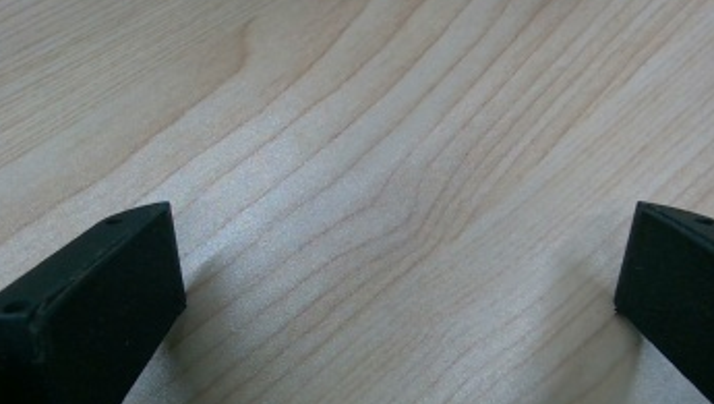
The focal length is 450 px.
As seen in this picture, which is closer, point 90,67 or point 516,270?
point 516,270

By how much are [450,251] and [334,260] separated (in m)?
0.027

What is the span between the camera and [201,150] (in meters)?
0.117

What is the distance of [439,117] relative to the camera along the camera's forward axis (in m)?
0.120

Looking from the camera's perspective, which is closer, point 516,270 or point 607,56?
point 516,270

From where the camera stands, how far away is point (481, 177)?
11.2 cm

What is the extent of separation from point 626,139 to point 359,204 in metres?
0.072

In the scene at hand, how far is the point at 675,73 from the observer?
0.412 ft

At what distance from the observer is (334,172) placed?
11.3 cm

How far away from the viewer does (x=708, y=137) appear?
0.383ft

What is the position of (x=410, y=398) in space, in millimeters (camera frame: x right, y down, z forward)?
(11, 40, 90)

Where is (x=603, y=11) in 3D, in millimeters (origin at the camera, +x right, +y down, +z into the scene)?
(75, -58, 136)

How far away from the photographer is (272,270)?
103 millimetres

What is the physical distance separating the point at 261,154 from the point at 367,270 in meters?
0.041

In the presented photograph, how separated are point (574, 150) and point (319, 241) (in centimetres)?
6.9

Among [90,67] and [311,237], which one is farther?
[90,67]

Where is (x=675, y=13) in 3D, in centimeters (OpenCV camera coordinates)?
(9.6, -5.7, 13.5)

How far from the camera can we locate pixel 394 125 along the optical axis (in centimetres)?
11.9

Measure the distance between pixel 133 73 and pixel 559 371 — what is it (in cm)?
13.2

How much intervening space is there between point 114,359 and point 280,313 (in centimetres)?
3.7

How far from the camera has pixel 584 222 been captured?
107 millimetres
